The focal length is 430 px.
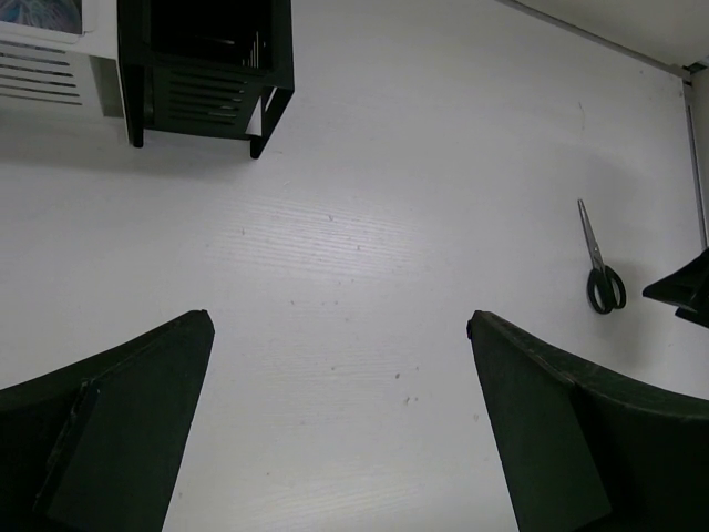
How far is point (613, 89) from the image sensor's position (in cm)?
65.7

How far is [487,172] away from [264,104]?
0.981ft

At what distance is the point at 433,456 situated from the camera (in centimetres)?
44.5

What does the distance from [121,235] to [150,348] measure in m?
0.291

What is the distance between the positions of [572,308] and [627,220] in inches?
7.26

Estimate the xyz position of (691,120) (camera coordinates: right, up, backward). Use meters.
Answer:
(0.576, 0.262, -0.739)

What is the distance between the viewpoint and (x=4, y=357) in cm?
31.3

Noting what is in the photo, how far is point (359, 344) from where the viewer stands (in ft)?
1.405

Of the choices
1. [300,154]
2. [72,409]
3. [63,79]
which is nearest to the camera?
[72,409]

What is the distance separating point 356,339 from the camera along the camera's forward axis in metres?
0.427

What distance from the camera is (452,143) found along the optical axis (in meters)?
0.511

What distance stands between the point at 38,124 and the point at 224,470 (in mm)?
319

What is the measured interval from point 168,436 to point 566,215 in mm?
576

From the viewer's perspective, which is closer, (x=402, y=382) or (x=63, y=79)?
(x=63, y=79)

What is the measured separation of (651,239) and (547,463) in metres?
0.687

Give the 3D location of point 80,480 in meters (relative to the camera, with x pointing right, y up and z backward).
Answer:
(-0.052, -0.039, -0.080)

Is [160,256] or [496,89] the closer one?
[160,256]

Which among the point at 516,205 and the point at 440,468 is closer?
the point at 440,468

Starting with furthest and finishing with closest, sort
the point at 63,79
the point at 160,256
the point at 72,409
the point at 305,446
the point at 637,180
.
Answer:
the point at 637,180
the point at 305,446
the point at 160,256
the point at 63,79
the point at 72,409

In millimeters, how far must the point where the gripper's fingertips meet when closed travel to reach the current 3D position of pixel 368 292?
291

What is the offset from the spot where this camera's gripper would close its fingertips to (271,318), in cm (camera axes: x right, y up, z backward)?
(-7.2, -2.6, -24.7)

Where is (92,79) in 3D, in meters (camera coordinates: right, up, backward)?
(-0.170, 0.124, -0.275)

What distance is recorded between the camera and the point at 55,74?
0.273 m

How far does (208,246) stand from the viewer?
38.3cm

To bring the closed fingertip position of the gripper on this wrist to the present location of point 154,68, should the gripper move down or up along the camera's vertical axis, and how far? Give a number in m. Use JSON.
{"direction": "up", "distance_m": 0.143}

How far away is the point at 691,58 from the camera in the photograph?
729mm

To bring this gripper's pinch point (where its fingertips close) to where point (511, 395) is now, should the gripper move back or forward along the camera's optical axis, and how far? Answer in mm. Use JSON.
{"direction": "back", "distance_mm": 37}
